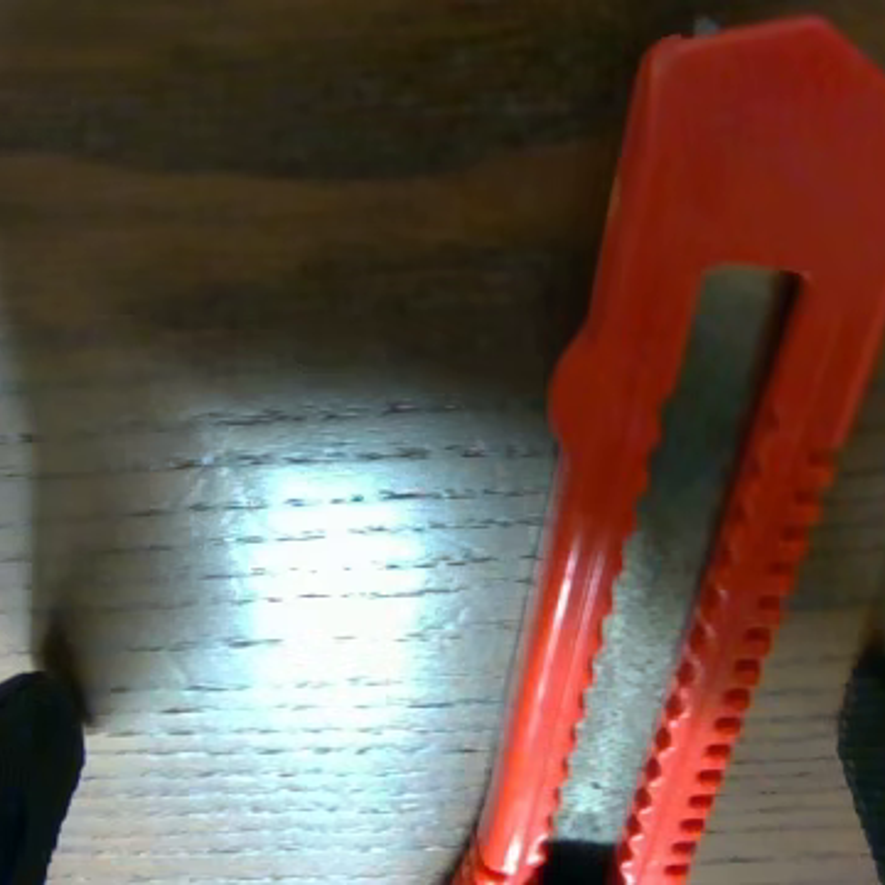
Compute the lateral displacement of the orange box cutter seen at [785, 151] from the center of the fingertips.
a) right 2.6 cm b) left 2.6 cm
a)

